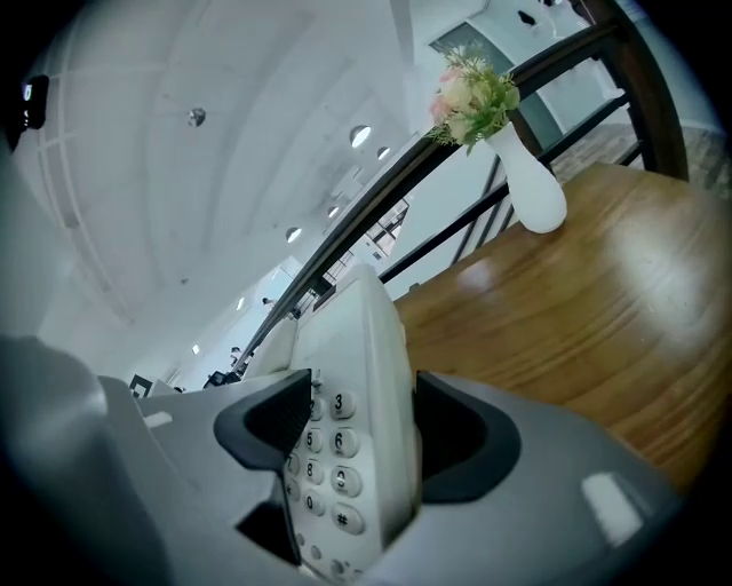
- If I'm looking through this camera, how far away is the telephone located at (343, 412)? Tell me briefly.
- Its depth is about 7 centimeters.
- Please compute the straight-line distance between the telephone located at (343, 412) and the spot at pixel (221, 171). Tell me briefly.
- 449 centimeters
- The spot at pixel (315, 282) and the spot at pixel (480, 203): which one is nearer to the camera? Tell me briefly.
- Closer: the spot at pixel (480, 203)
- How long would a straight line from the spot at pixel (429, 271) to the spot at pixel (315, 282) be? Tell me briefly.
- Looks like 150 centimeters.
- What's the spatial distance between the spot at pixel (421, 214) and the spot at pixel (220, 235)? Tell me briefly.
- approx 441 centimeters
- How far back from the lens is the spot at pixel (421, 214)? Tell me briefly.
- Estimated at 178 centimeters.
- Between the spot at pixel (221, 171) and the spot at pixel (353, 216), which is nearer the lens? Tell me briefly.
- It looks like the spot at pixel (353, 216) is nearer.
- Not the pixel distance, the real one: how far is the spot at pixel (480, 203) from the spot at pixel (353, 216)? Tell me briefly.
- Just about 44 centimeters.
